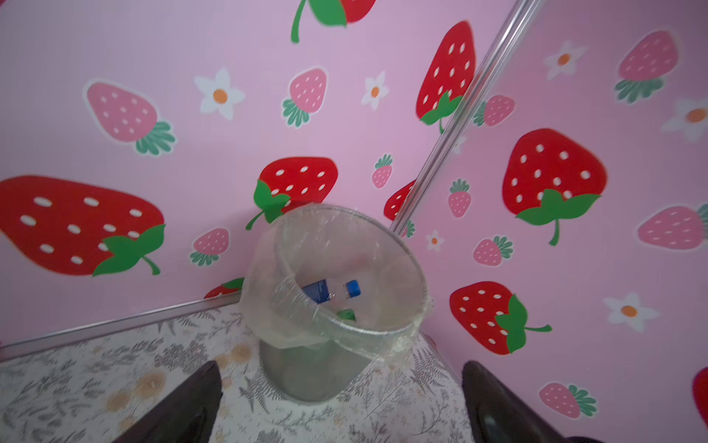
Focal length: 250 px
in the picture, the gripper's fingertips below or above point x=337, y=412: Above.
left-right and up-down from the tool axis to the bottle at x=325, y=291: Left by 3.5 centimetres, down by 20.4 centimetres.
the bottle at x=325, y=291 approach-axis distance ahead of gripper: 28.7 centimetres.
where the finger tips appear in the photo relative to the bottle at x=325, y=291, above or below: Below.
